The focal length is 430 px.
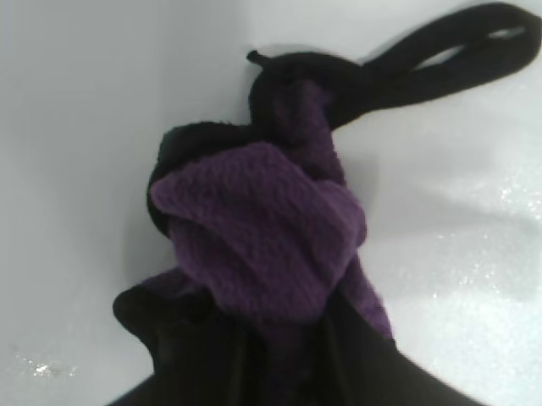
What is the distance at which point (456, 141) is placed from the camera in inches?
4.57

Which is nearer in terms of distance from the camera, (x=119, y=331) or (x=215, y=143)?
(x=215, y=143)

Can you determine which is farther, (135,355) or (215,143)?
(135,355)

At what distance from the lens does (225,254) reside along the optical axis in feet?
0.310

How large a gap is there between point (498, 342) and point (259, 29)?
0.371 ft

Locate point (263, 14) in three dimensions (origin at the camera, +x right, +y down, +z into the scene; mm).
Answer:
(-3, -48, 116)

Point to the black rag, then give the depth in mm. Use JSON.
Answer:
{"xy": [263, 245], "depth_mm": 94}

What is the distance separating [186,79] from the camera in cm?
12.4

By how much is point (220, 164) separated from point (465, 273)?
0.078 m

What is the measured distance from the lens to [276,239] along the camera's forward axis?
94mm

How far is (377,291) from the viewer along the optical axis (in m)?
0.131

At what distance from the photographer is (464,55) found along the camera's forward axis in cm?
11.2

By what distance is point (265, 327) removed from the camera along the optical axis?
0.304 feet

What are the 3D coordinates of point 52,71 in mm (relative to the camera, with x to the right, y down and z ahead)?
(-67, -37, 132)

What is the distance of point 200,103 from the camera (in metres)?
0.125

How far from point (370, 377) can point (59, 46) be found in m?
0.122

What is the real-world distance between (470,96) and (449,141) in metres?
0.013

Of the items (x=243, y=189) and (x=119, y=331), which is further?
(x=119, y=331)
